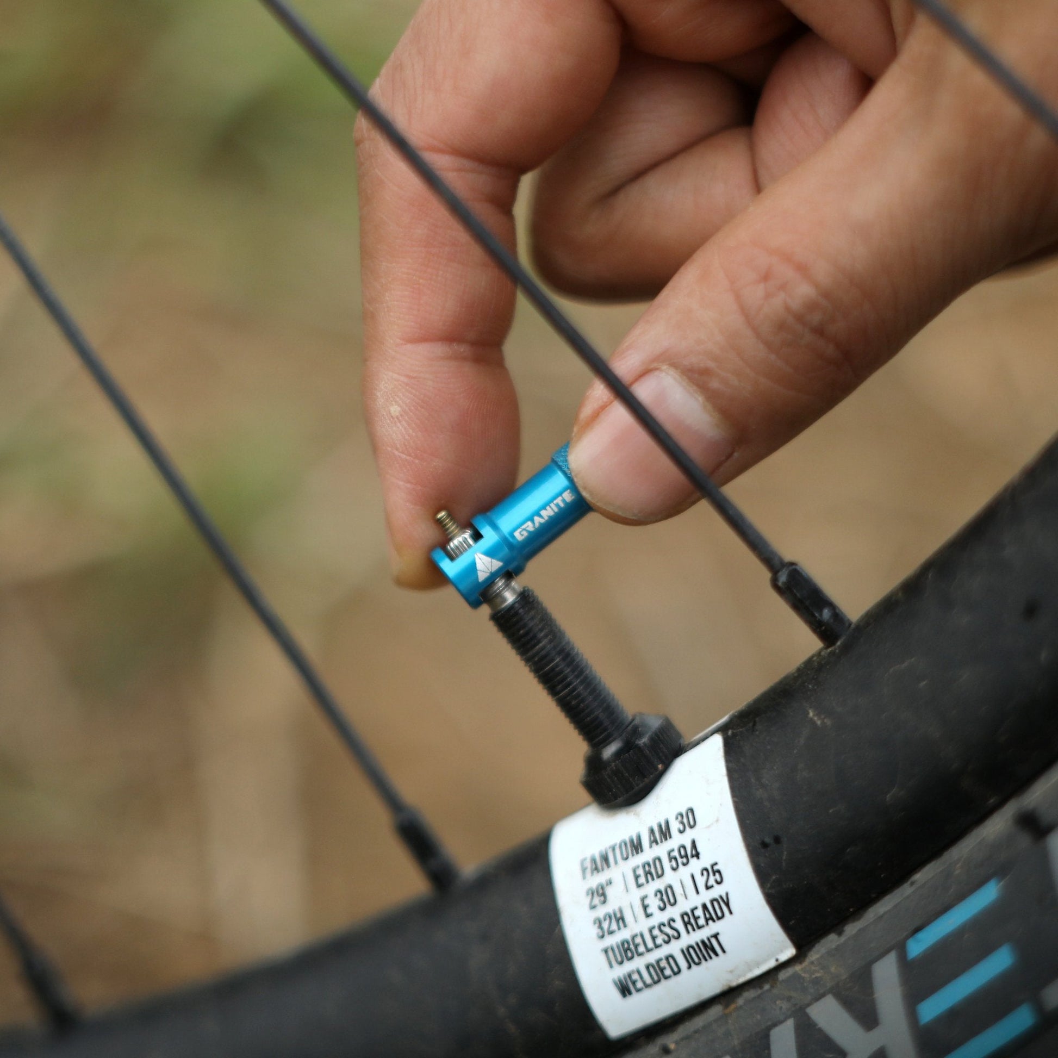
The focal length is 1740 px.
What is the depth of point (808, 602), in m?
0.21
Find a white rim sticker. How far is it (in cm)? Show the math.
Position in the image: (663, 897)
Edges: (641, 1026), (688, 751)
Apparent span = sqrt((688 - 641)^2 + (1026 - 751)^2) = 279 px
True span ≈ 3.4 cm
Distance = focal length * true span / apparent span = 1740 * 3.4 / 279 = 21.2 cm
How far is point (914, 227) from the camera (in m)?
0.23
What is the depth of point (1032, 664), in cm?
19.1
